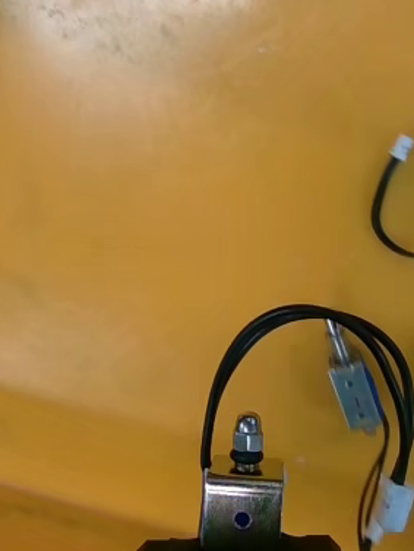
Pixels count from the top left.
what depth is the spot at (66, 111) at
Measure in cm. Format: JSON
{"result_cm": 21}
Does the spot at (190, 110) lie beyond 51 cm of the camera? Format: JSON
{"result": false}
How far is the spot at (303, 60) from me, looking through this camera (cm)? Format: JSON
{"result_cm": 20}
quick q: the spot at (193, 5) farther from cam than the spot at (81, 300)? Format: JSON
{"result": false}
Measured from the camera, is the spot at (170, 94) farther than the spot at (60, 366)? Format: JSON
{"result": false}
